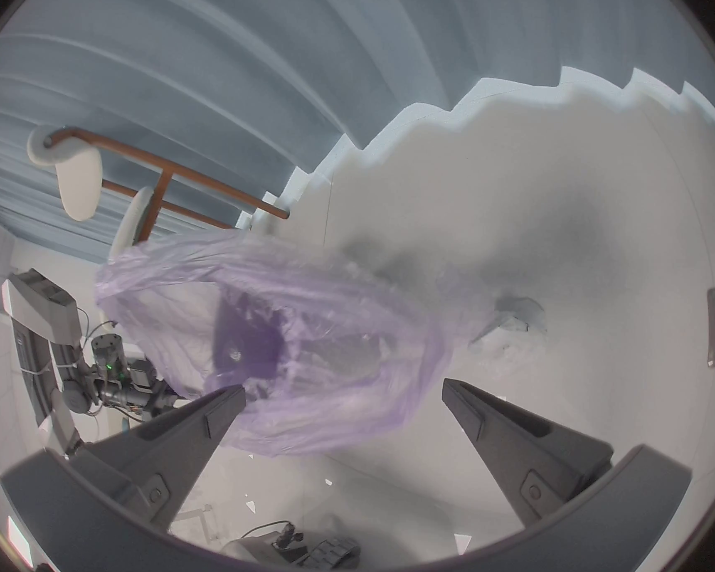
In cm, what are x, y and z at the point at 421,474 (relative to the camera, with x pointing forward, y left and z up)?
(28.4, -11.1, -31.5)

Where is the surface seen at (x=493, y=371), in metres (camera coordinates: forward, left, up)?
(0.252, -0.184, -0.115)

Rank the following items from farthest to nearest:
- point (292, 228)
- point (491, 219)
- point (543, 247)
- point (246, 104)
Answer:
point (292, 228), point (246, 104), point (491, 219), point (543, 247)

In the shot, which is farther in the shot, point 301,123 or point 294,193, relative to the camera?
point 294,193

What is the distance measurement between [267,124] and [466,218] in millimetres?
495

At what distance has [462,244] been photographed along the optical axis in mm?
335

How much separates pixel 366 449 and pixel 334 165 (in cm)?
70.7

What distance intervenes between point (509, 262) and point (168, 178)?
738mm

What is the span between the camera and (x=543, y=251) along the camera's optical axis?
257mm

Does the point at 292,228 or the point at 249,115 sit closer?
the point at 249,115

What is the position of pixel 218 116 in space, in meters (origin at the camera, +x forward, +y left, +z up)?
(0.397, 0.353, 0.438)

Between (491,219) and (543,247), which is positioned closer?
(543,247)

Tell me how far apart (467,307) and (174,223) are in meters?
1.274

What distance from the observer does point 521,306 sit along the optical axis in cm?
26.1

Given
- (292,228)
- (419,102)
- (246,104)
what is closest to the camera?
(246,104)

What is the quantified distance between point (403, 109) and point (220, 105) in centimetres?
43.2

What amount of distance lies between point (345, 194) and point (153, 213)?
20.08 inches

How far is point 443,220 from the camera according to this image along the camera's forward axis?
0.362 metres

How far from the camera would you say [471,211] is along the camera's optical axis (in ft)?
1.092

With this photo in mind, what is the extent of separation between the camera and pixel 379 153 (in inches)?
18.82

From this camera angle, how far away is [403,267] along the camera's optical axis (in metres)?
0.393

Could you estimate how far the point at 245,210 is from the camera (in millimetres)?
827

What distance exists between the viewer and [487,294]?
0.299 metres
